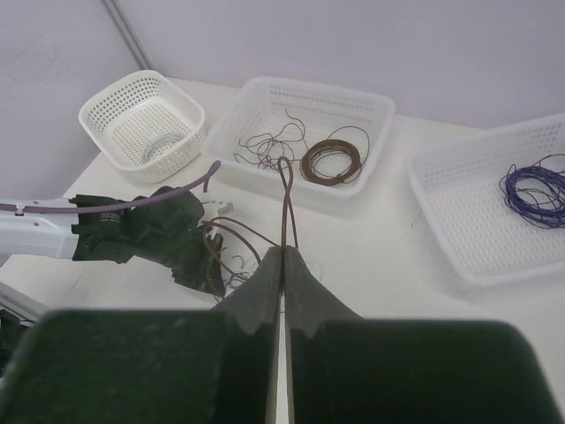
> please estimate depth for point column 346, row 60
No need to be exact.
around 76 centimeters
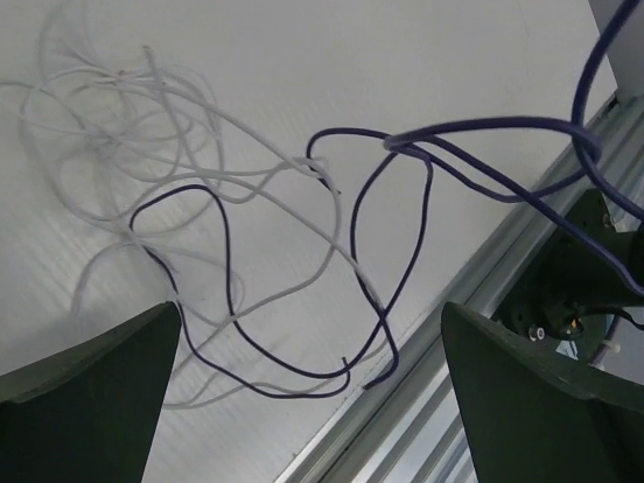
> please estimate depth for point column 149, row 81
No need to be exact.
around 22 centimeters
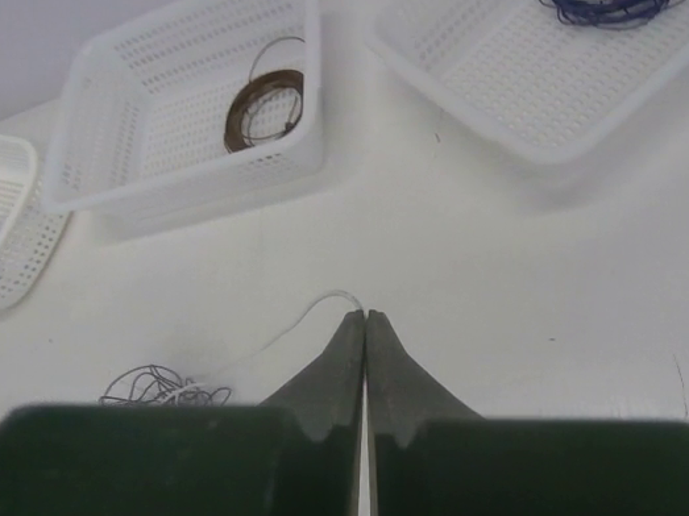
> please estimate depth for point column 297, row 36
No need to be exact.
around 66 centimeters
